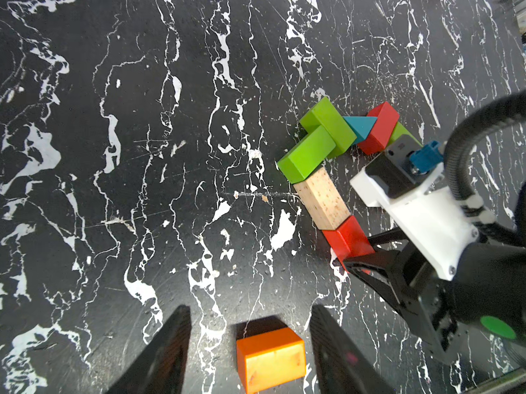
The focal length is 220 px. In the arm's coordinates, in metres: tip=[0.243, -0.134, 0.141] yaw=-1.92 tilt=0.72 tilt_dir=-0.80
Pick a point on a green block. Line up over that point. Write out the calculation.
Green block: at (336, 136)
Spot straight below the gripper: (205, 271)
Offset right in the picture: about 0.138 m
Offset up in the picture: about 0.135 m
Picture right, in the arm's axes = (cos(yaw), sin(yaw)) = (cos(-1.92), sin(-1.92)) = (-0.342, -0.940)
Picture up, in the arm's axes = (-sin(yaw), cos(yaw)) = (0.940, -0.342)
Move = offset right * picture right + offset up * picture up = 0.138 * (-0.342, -0.940) + 0.135 * (0.940, -0.342) = (0.080, -0.176) m
New position = tip + move = (0.243, -0.134) + (0.080, -0.176) = (0.323, -0.310) m
Distance to move = sqrt(0.080^2 + (-0.176)^2) = 0.193 m
Lined up to begin with (within 0.02 m)? 0.193 >= 0.02, so no
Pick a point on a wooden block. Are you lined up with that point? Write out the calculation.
Wooden block: at (322, 199)
Spot straight below the gripper: (205, 271)
Offset right in the picture: about 0.116 m
Offset up in the picture: about 0.067 m
Picture right, in the arm's axes = (cos(yaw), sin(yaw)) = (cos(-1.92), sin(-1.92)) = (-0.342, -0.940)
Picture up, in the arm's axes = (-sin(yaw), cos(yaw)) = (0.940, -0.342)
Move = offset right * picture right + offset up * picture up = 0.116 * (-0.342, -0.940) + 0.067 * (0.940, -0.342) = (0.023, -0.132) m
New position = tip + move = (0.243, -0.134) + (0.023, -0.132) = (0.266, -0.266) m
Distance to move = sqrt(0.023^2 + (-0.132)^2) = 0.134 m
Lined up (within 0.02 m)? 0.134 >= 0.02, so no
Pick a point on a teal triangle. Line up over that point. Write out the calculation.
Teal triangle: at (360, 128)
Spot straight below the gripper: (205, 271)
Offset right in the picture: about 0.174 m
Offset up in the picture: about 0.150 m
Picture right, in the arm's axes = (cos(yaw), sin(yaw)) = (cos(-1.92), sin(-1.92)) = (-0.342, -0.940)
Picture up, in the arm's axes = (-sin(yaw), cos(yaw)) = (0.940, -0.342)
Move = offset right * picture right + offset up * picture up = 0.174 * (-0.342, -0.940) + 0.150 * (0.940, -0.342) = (0.081, -0.215) m
New position = tip + move = (0.243, -0.134) + (0.081, -0.215) = (0.324, -0.349) m
Distance to move = sqrt(0.081^2 + (-0.215)^2) = 0.230 m
Lined up to begin with (within 0.02 m)? 0.230 >= 0.02, so no
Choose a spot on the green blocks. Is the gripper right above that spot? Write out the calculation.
Green blocks: at (307, 155)
Spot straight below the gripper: (205, 271)
Offset right in the picture: about 0.100 m
Offset up in the picture: about 0.111 m
Picture right, in the arm's axes = (cos(yaw), sin(yaw)) = (cos(-1.92), sin(-1.92)) = (-0.342, -0.940)
Picture up, in the arm's axes = (-sin(yaw), cos(yaw)) = (0.940, -0.342)
Move = offset right * picture right + offset up * picture up = 0.100 * (-0.342, -0.940) + 0.111 * (0.940, -0.342) = (0.070, -0.132) m
New position = tip + move = (0.243, -0.134) + (0.070, -0.132) = (0.313, -0.266) m
Distance to move = sqrt(0.070^2 + (-0.132)^2) = 0.149 m
Lined up (within 0.02 m)? 0.149 >= 0.02, so no
